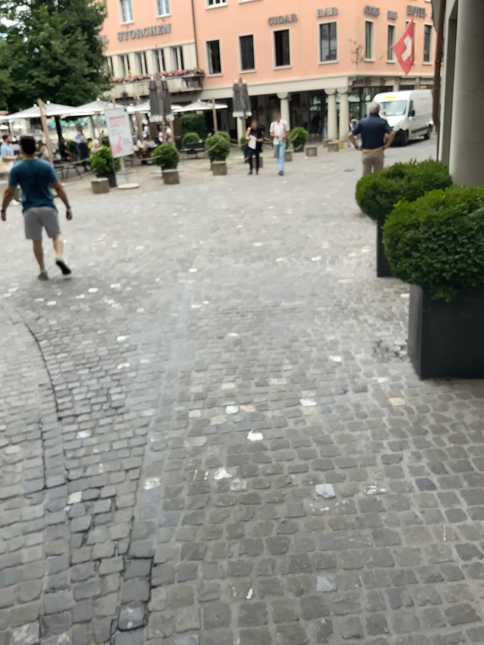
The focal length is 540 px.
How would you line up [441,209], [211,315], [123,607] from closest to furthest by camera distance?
[123,607] → [441,209] → [211,315]

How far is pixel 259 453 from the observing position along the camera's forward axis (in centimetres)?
281

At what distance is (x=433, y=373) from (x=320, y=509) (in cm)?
141

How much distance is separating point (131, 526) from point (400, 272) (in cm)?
207

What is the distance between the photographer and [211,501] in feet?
8.09

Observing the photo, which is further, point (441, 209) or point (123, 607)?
point (441, 209)

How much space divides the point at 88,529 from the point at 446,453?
1704 millimetres

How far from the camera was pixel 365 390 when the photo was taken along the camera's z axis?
11.1 feet

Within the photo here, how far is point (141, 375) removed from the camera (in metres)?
3.86

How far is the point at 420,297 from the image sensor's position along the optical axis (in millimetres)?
3262

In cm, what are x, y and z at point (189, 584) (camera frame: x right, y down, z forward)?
(-19, 100, 200)

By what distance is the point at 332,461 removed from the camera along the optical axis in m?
2.68

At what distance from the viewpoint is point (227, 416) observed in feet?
10.6

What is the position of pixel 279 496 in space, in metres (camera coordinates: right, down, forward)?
(0.18, 0.82, 2.45)

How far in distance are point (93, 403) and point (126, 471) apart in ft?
2.87

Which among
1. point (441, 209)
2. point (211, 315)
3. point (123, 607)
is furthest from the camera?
point (211, 315)

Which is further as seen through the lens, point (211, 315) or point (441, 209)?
point (211, 315)

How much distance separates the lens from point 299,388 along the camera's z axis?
3.48 m

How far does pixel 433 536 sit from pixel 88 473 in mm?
1661

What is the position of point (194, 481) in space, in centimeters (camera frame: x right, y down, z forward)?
(-23, 81, 262)

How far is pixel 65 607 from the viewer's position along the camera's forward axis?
1.96 meters

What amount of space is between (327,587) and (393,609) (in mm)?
233
